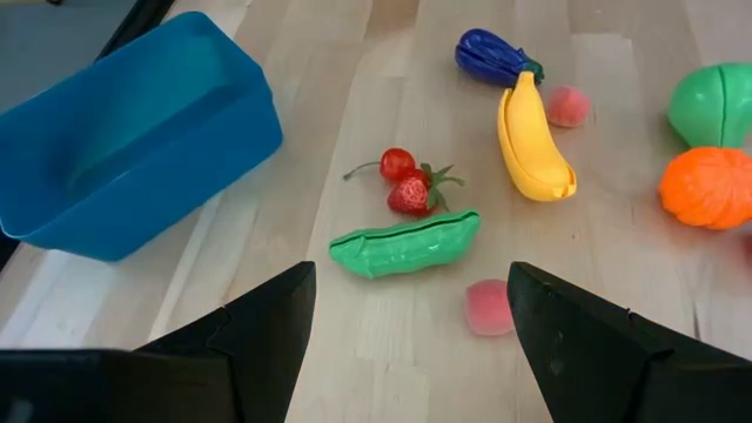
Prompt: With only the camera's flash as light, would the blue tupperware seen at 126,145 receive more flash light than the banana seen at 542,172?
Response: no

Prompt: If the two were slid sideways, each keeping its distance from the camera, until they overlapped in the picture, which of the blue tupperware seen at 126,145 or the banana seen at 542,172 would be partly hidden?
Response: the blue tupperware

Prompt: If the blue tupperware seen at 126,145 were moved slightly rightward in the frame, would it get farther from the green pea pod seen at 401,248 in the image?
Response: no

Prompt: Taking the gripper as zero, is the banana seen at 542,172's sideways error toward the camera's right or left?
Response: right

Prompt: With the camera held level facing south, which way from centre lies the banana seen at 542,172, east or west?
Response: west

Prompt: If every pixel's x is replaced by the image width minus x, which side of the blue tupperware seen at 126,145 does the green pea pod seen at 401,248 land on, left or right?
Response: left

